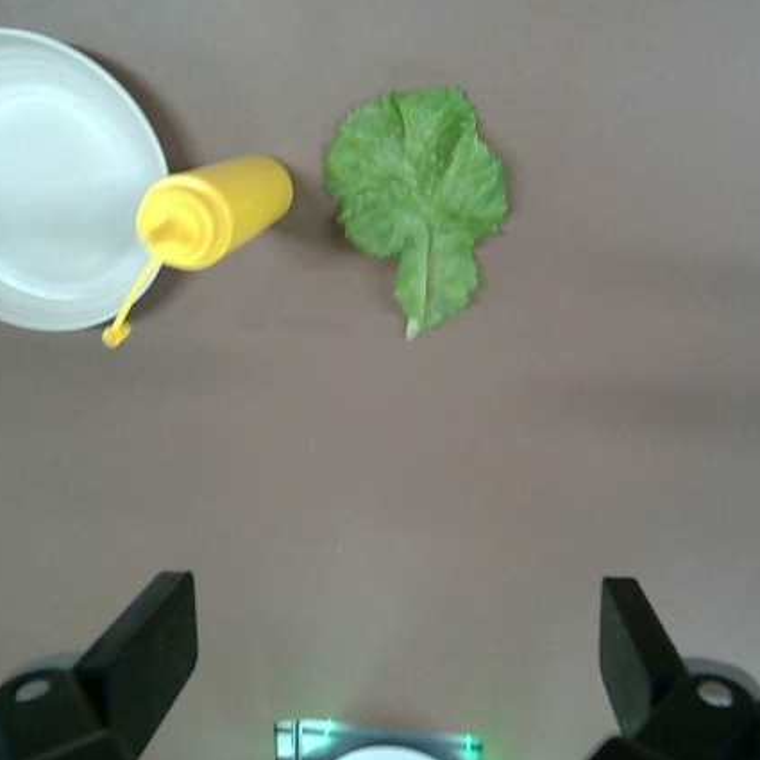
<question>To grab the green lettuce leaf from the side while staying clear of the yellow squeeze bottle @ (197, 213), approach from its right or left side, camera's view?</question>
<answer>right</answer>
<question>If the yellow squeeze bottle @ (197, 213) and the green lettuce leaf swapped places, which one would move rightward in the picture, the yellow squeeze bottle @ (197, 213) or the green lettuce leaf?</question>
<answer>the yellow squeeze bottle</answer>
